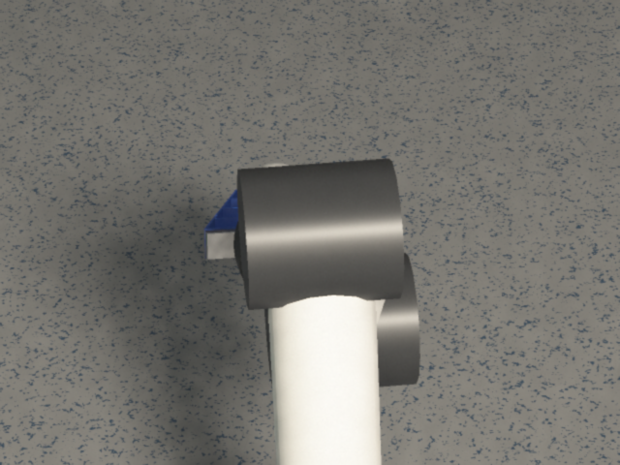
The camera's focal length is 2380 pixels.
how about the spot at pixel x=340, y=209, is it farther than 0.7 metres from the camera

Yes.

Guess how far the spot at pixel x=311, y=200 is from the lens. In m, please. A rough figure will do. Answer in a sentence.

The range from the camera to the spot at pixel x=311, y=200 is 1.2 metres.

Between the spot at pixel x=494, y=6 and the spot at pixel x=264, y=368, which is nearer the lens? Answer in a sentence.

In the depth comparison of the spot at pixel x=264, y=368 and the spot at pixel x=494, y=6, the closer one is the spot at pixel x=264, y=368.

Of the spot at pixel x=166, y=330 and the spot at pixel x=304, y=370, which one is farther from the camera? Answer in a sentence.

Of the spot at pixel x=304, y=370 and the spot at pixel x=166, y=330, the more remote from the camera is the spot at pixel x=166, y=330.

